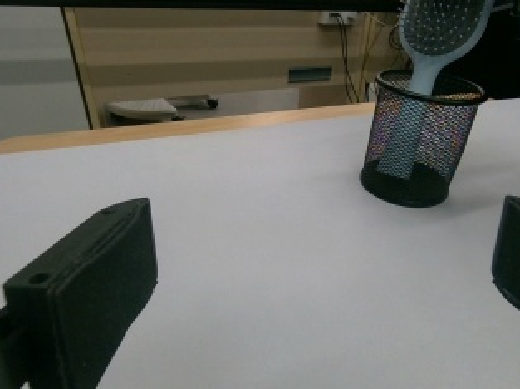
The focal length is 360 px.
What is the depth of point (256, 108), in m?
2.204
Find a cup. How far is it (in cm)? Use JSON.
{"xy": [422, 123], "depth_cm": 27.9}
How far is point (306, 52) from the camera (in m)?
1.533
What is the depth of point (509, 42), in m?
1.159
